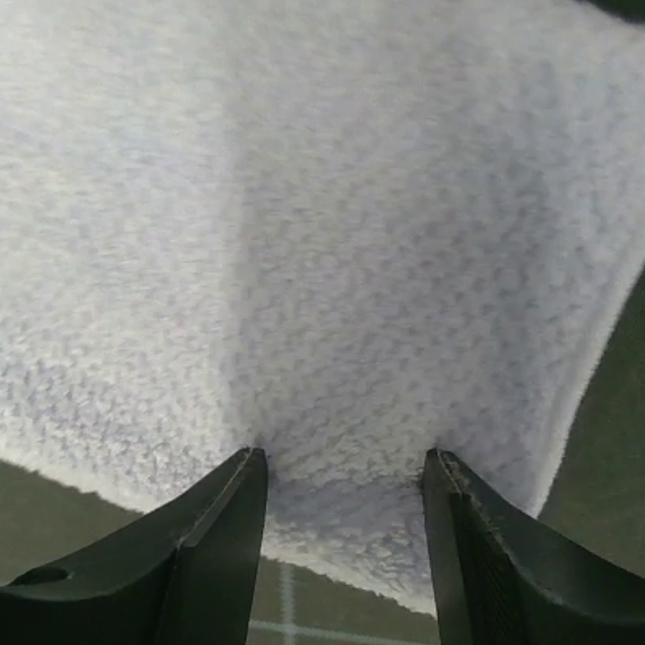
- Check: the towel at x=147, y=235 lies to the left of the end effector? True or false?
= True
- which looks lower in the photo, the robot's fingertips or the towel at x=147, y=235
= The robot's fingertips
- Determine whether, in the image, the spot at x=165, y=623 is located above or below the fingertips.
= Below
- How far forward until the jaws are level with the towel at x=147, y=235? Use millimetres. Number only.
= 34
